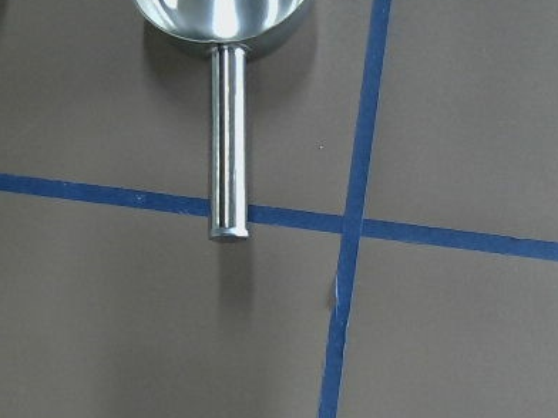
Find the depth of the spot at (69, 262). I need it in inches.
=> About 14.5 in.
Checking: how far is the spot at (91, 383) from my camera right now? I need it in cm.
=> 36.0 cm from the camera.
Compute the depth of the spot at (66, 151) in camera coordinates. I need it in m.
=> Roughly 0.377 m.
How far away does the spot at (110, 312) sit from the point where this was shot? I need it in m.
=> About 0.364 m.
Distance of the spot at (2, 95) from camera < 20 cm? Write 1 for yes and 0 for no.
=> 0
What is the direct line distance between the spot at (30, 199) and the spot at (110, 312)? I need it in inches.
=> Around 3.0 in.
